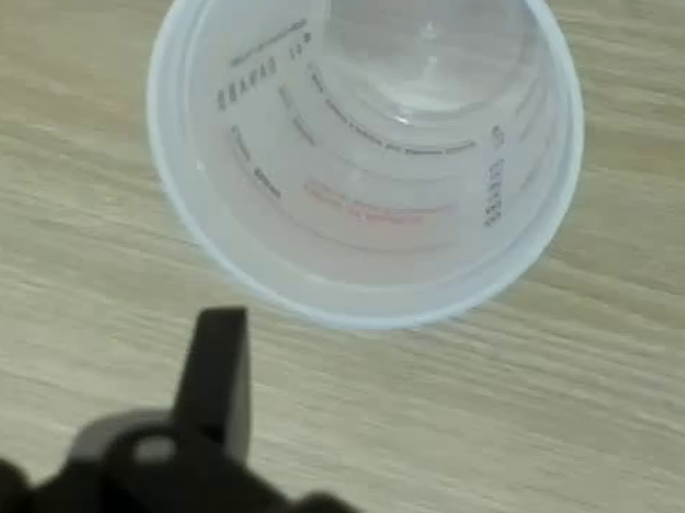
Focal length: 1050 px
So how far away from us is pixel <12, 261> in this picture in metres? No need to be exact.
around 0.38 m
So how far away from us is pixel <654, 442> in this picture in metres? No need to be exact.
around 0.36 m
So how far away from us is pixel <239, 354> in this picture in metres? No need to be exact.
around 0.14 m
